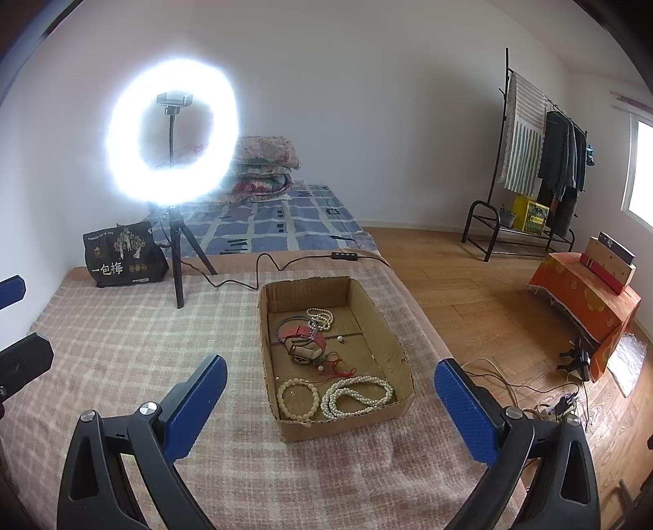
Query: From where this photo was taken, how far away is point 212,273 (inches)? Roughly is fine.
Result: 22 in
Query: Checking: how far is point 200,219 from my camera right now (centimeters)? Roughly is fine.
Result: 93 cm
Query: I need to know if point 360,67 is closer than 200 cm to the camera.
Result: Yes
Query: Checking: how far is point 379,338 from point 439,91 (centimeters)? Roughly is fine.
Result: 194 cm
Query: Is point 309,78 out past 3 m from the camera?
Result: No
